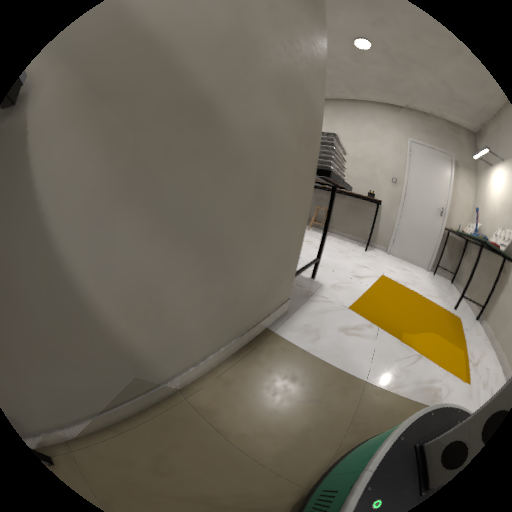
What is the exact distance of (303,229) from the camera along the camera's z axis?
2.522ft

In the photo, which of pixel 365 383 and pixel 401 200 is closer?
pixel 365 383

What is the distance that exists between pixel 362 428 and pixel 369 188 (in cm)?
319.9

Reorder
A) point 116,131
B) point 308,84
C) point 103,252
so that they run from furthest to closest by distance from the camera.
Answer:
point 308,84 > point 103,252 > point 116,131

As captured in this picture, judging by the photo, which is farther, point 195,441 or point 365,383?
point 365,383

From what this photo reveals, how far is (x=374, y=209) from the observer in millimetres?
2530

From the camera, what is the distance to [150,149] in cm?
21.4

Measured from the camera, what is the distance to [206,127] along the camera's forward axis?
0.883 feet

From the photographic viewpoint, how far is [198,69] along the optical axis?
0.619ft

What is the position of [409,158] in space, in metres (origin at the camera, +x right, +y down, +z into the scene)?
(2.439, -1.549, 1.794)

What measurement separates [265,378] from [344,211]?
121.22 inches

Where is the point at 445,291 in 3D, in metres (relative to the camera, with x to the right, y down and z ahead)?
(2.485, 0.466, 1.364)

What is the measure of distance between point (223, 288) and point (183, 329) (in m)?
0.157

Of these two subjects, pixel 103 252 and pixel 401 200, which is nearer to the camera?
pixel 103 252

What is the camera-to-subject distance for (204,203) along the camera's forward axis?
1.115 feet

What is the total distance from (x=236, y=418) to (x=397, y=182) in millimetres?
3432

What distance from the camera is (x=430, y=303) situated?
109.9cm

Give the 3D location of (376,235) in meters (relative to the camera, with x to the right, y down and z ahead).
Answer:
(2.089, -0.355, 2.608)

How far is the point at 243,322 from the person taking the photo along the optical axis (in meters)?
0.637

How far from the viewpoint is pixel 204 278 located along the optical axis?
0.412 m

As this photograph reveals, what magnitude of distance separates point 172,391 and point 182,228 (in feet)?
1.734

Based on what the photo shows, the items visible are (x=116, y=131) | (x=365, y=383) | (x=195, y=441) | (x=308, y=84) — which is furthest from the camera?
(x=365, y=383)

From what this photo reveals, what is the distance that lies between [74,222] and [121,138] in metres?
0.139
